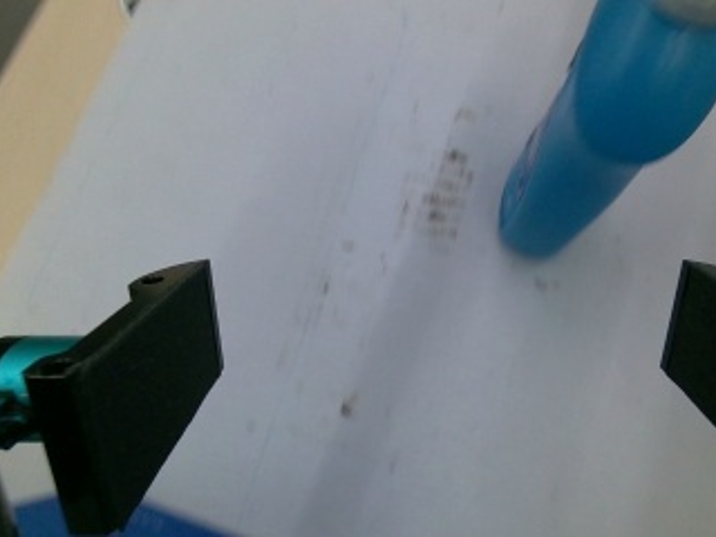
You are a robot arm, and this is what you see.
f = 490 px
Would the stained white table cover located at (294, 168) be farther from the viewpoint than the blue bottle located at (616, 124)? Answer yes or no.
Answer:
yes
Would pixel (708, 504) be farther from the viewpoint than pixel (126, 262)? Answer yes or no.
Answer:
no
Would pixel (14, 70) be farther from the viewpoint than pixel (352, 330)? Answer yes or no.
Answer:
yes
